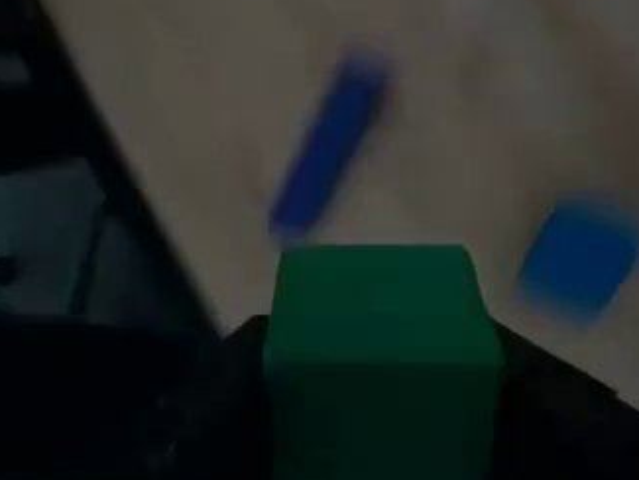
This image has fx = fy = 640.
Q1. What's the length of the vector from the surface at (177, 211) to the blue cube at (580, 254)?
A1. 179 mm

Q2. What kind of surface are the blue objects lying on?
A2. A pale, beige-brown surface

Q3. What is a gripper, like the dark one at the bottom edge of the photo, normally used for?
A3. It is used for grasping and holding objects.

Q4. Let me know the depth of the green cube at (382, 374).
A4. 82 mm

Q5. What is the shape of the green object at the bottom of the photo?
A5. A cube-like block

Q6. I need the actual distance from the blue bar at (329, 152) to the green cube at (382, 374), not the on-screen one.
A6. 163 mm

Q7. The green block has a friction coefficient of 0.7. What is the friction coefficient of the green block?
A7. The green block's friction coefficient is 0.7.

Q8. Which is the closer of the two, the blue bar at (329, 152) or the blue cube at (580, 254)?
A8. the blue cube

